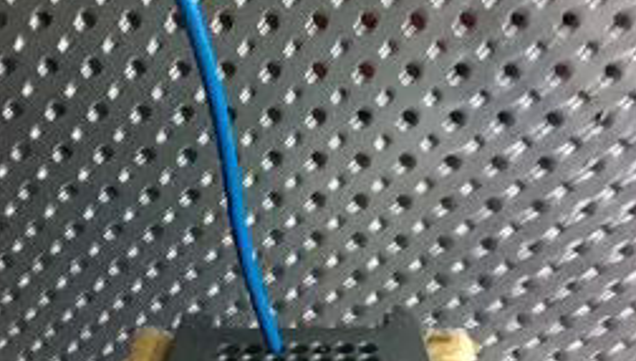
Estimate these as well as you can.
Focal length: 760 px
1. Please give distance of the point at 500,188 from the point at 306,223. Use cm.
9.0 centimeters
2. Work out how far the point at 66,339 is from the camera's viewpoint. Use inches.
15.7 inches
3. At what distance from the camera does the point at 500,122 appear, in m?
0.337 meters
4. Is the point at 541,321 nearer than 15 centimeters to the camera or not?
no
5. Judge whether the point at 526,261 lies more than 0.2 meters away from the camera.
yes
